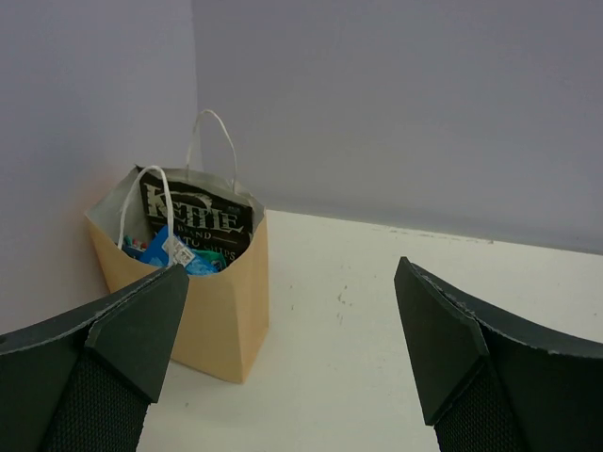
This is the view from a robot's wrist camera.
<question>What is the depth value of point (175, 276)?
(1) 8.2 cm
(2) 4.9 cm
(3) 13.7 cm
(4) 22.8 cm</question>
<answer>3</answer>
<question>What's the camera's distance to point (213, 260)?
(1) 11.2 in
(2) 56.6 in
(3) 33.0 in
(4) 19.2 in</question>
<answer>4</answer>
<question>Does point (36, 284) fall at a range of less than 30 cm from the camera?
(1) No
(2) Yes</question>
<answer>1</answer>
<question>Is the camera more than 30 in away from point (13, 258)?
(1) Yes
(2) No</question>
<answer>2</answer>
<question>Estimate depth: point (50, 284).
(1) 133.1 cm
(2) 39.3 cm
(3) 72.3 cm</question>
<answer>2</answer>
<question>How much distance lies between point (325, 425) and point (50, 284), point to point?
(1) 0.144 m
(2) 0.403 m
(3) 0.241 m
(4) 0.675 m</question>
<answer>2</answer>
